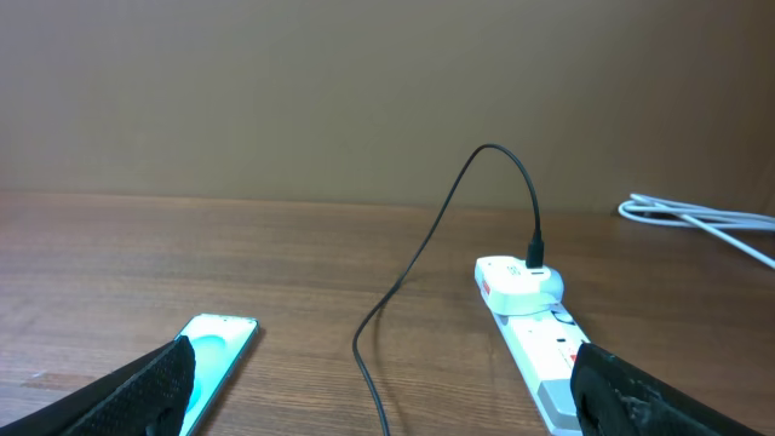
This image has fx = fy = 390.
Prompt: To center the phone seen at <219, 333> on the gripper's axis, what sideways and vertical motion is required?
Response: Left by 15.1 centimetres / down by 17.4 centimetres

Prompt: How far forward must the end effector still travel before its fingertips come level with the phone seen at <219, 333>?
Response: 20.8 centimetres

